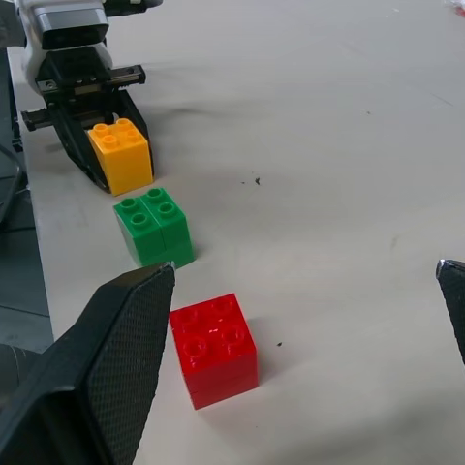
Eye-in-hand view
Q1. Do you think the yellow-orange cube seen at <121, 147> or the red cube seen at <213, 341> is closer to the camera? Reply in plain English.
A1. Of the yellow-orange cube seen at <121, 147> and the red cube seen at <213, 341>, the lower depth value goes to the red cube.

Q2. Can you estimate how wide the yellow-orange cube seen at <121, 147> actually is? A rough figure will do. Reply in plain English.
A2. From the image, the width of the yellow-orange cube seen at <121, 147> is estimated at 3 centimeters.

Q3. How big is the yellow-orange cube seen at <121, 147> along its longest side? A rough figure will do. Reply in plain English.
A3. The maximum extent of the yellow-orange cube seen at <121, 147> is roughly 5 centimeters.

Q4. What would you say the width of the red cube seen at <213, 341> is? A rough figure will do. Reply in plain English.
A4. The real-world width of the red cube seen at <213, 341> is close to 3 centimeters.

Q5. How far does the red cube seen at <213, 341> extend at its longest? A rough figure will do. Reply in plain English.
A5. The maximum extent of the red cube seen at <213, 341> is roughly 4 centimeters.

